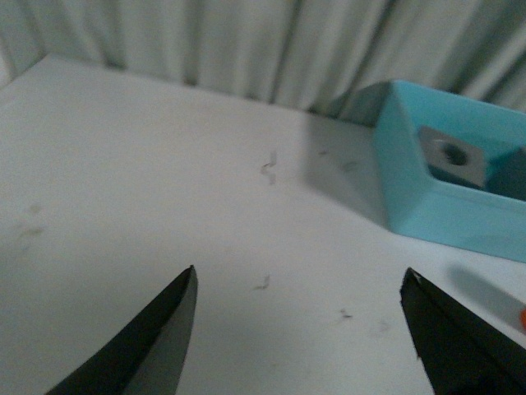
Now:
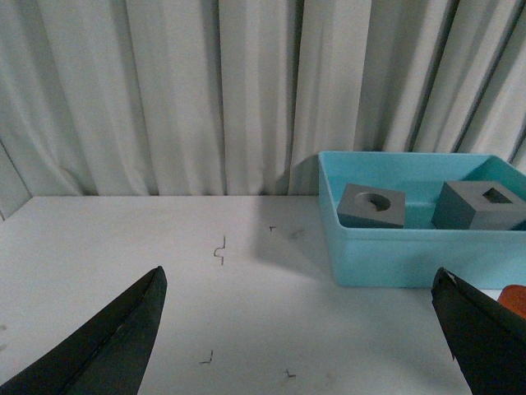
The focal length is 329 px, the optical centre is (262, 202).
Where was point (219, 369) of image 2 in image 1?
[275, 296]
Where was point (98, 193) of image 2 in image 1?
[125, 67]
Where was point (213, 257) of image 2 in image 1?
[261, 173]
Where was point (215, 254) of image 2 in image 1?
[264, 171]
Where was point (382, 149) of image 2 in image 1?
[460, 92]
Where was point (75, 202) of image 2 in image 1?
[99, 73]
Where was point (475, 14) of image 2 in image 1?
out of view
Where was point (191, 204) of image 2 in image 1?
[234, 106]
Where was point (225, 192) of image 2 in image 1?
[272, 100]
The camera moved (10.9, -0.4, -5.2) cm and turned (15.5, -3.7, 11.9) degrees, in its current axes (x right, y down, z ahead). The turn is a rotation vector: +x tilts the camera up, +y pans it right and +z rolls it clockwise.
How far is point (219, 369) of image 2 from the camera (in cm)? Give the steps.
Same point in image 1: (275, 296)
Lens distortion: small
With the camera's turn undone = (275, 296) rotated by (-15.5, 3.7, -11.9) degrees = (331, 396)
Disparity in x = 331 − 219 = 112 px
Pixels from centre = 331 − 262 = 69 px
Depth = (focal length × move right − pixels from centre × move ahead) / disparity = (329 × 10.9 − 69 × (-5.2)) / 112 = (3586.1 − (-358.8)) / 112 = 3944.9 / 112 = 35.2 cm
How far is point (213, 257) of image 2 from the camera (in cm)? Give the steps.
Same point in image 1: (261, 173)
Lens distortion: small
With the camera's turn undone = (261, 173) rotated by (-15.5, 3.7, -11.9) degrees = (286, 261)
Disparity in x = 286 − 213 = 73 px
Pixels from centre = 286 − 262 = 24 px
Depth = (focal length × move right − pixels from centre × move ahead) / disparity = (329 × 10.9 − 24 × (-5.2)) / 73 = (3586.1 − (-124.8)) / 73 = 3710.9 / 73 = 50.8 cm
